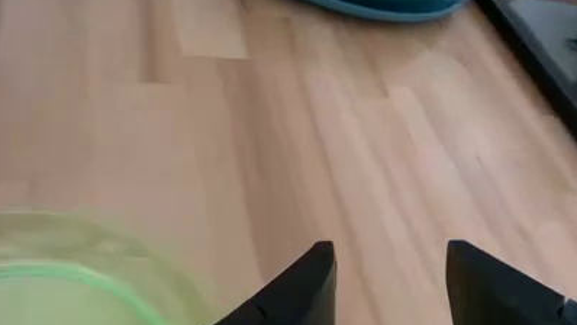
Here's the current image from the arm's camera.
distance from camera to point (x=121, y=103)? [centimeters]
26.3 cm.
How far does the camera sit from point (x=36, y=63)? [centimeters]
26.8 cm.
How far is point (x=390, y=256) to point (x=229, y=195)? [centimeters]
8.9 cm.
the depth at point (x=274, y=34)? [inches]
13.3 in.
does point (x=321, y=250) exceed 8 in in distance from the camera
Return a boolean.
False
